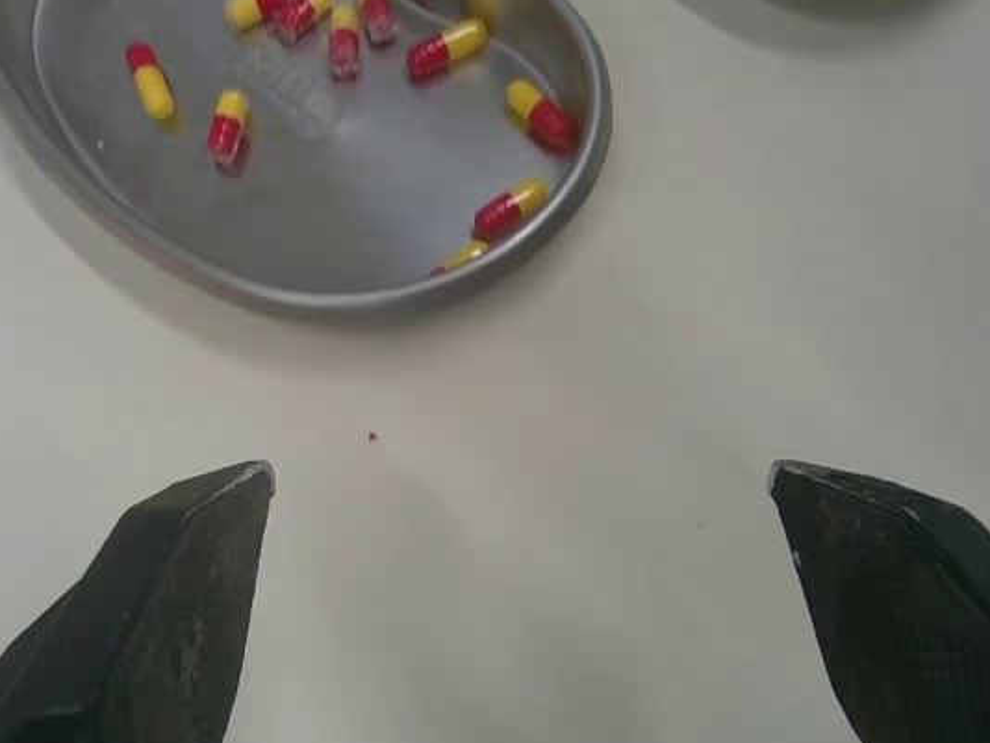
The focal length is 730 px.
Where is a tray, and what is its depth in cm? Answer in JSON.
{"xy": [368, 175], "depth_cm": 18.8}
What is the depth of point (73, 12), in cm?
20.0
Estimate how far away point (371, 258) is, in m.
0.18
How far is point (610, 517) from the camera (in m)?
0.17
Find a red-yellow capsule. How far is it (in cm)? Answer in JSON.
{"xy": [456, 43], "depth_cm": 19.4}
